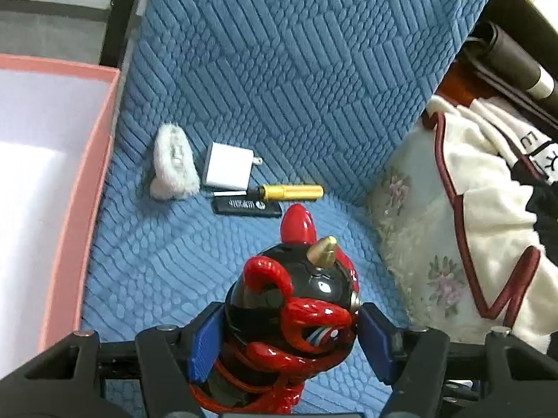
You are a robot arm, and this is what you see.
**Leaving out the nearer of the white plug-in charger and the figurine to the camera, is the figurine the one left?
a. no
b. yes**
a

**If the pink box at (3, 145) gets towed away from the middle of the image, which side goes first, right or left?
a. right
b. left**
b

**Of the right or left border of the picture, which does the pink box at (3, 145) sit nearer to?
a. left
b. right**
a

